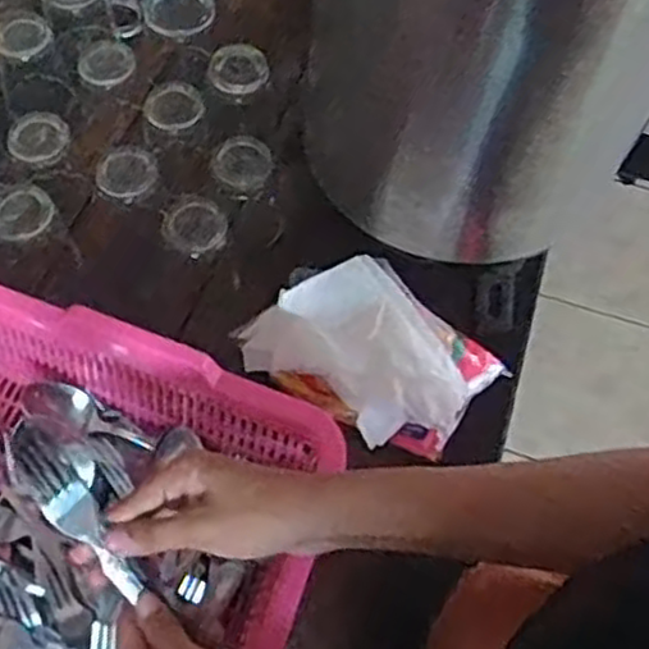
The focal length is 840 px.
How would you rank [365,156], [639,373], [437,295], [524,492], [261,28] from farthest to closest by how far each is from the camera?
[639,373] > [261,28] > [437,295] > [365,156] > [524,492]

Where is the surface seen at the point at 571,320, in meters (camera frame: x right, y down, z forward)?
(0.411, -0.014, 1.487)

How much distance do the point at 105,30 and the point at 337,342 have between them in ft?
1.45

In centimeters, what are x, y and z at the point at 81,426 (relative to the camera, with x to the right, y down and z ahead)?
(-17.6, 7.3, 60.6)

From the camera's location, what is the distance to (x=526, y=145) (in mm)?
539

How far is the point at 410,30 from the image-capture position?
0.47 metres

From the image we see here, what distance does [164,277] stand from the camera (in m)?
0.74

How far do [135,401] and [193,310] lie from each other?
12.9 centimetres

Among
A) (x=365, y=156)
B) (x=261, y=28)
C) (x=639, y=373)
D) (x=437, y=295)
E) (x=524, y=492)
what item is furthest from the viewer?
(x=639, y=373)

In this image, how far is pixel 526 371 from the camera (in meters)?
1.42

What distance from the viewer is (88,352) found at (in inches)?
23.19

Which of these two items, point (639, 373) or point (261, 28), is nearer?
point (261, 28)

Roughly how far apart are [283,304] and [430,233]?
0.391ft

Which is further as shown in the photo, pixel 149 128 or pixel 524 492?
pixel 149 128

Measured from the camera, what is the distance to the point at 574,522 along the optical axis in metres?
0.45

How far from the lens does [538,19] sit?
1.429ft

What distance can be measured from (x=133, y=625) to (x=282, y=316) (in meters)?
0.25

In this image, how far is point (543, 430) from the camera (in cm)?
140.6

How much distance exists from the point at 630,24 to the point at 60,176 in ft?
1.63

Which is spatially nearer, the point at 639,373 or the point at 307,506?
the point at 307,506

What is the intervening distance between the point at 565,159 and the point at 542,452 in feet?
2.98

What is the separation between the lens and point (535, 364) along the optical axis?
142.3cm

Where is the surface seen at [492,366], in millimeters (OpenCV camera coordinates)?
(128, 29, 683)
